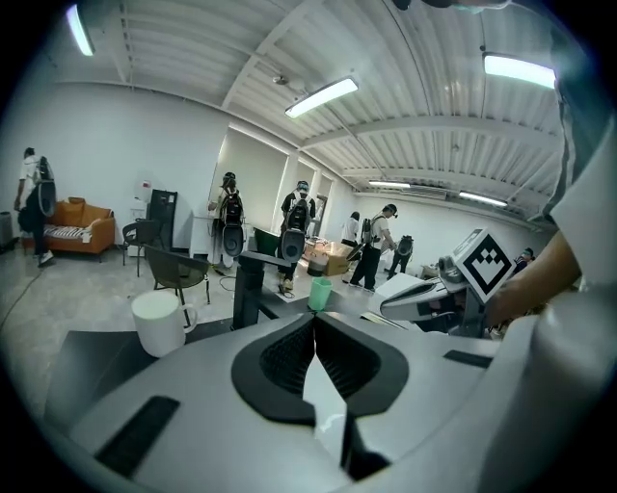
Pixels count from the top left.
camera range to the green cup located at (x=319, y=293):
0.43 metres
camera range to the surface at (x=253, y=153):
2.65 metres
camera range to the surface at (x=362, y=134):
2.04 metres
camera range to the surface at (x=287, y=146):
3.08 metres
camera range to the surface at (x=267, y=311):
0.21 metres
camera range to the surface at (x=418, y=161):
2.45 metres
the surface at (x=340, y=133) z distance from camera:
2.30 metres
